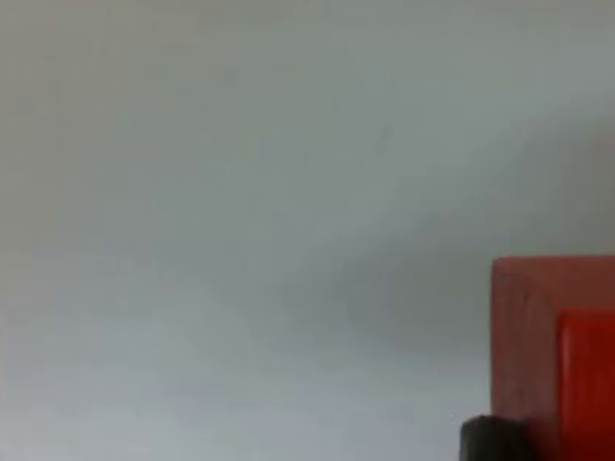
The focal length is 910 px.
what is distance of the spot at (519, 111) to the camera
Use centimetres. Just the number.
24.6
Find the distance between the spot at (35, 337) and the camera. Use centimetres. Just the number.
24.5
Distance of the spot at (35, 337) relative to the spot at (115, 192) in centimetres? Just the number.
4.4
What's the distance between the spot at (367, 32) and the spot at (603, 213) in centimetres? Just the number.
8.2
distance camera the spot at (102, 118)
Use centimetres. Just the number.
24.3
Distance from the spot at (575, 105) to the spot at (102, 118) in centimetres? Just the number.
12.7
I want to know how far the spot at (367, 32) is from the camera. Use centimetres. Just the number.
24.4
the depth at the spot at (575, 105) in centimetres? Just the number.
24.6
